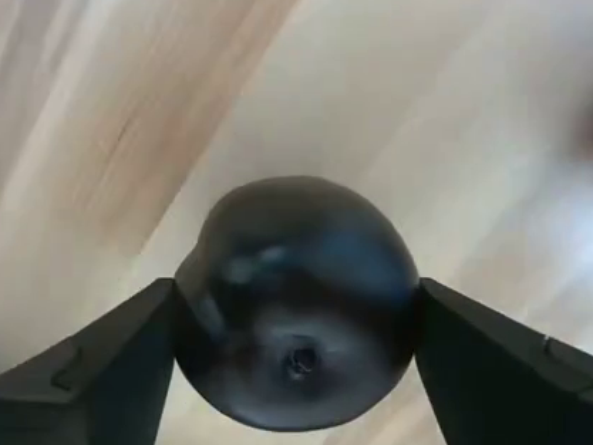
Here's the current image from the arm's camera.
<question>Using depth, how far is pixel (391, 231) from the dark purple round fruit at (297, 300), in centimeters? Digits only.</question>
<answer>2.8</answer>
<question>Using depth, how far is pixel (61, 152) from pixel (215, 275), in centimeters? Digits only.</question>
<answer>6.9</answer>
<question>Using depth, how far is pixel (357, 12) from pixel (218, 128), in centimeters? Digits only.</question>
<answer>4.8</answer>
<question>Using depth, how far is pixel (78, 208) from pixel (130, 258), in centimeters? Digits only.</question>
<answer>2.2</answer>
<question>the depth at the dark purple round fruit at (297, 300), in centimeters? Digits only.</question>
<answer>8.7</answer>
